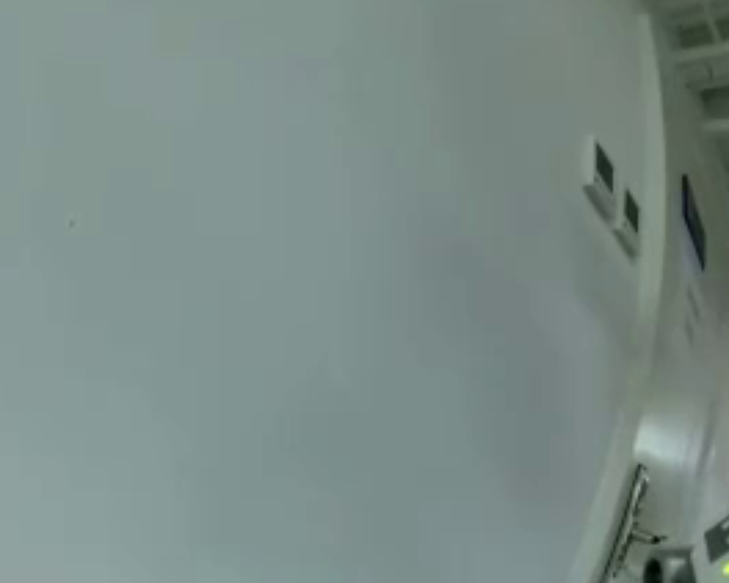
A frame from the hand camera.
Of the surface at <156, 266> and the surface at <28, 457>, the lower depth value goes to the surface at <28, 457>.
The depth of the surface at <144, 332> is 0.207 m.
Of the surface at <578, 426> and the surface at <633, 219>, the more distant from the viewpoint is the surface at <633, 219>.
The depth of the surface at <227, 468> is 0.227 m.
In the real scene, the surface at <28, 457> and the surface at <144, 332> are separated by 0.092 m, point to point.
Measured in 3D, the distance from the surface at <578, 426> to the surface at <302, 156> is 0.516 m.
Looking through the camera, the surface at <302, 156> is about 0.288 m away.
